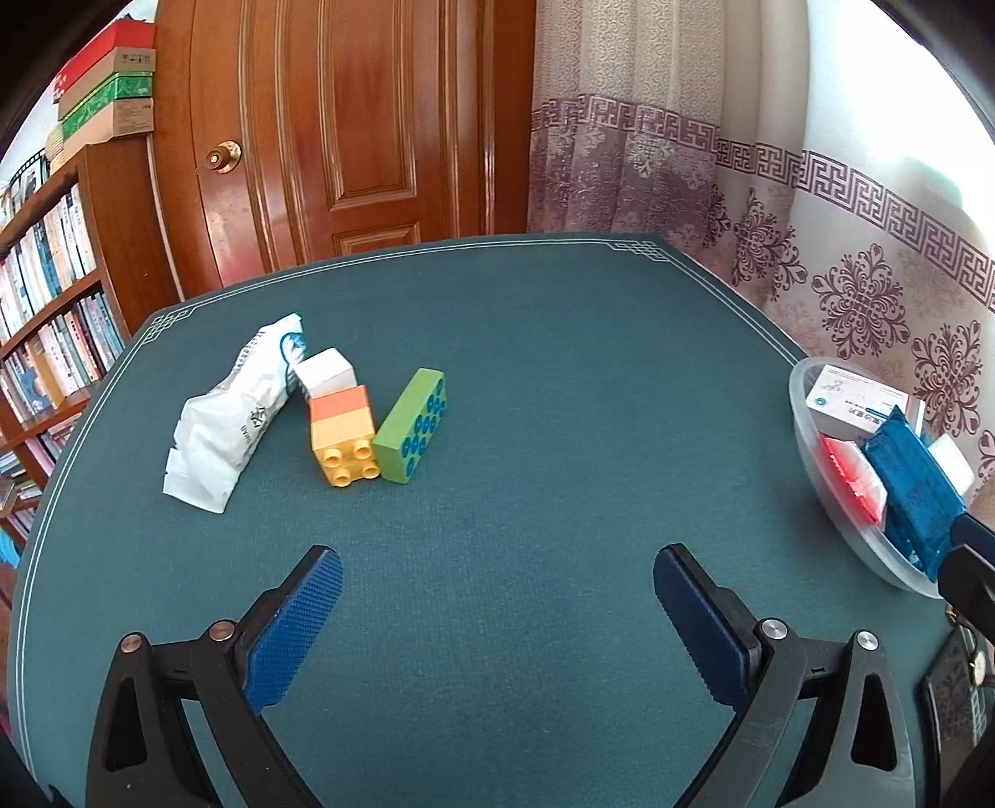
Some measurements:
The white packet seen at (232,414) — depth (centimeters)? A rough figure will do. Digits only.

17

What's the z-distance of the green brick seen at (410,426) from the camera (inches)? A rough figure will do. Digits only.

7

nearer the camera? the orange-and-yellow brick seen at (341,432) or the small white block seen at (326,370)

orange-and-yellow brick

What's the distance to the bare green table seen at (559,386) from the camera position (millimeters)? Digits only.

250

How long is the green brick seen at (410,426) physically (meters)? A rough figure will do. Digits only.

0.07

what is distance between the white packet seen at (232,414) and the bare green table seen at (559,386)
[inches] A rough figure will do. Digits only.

8

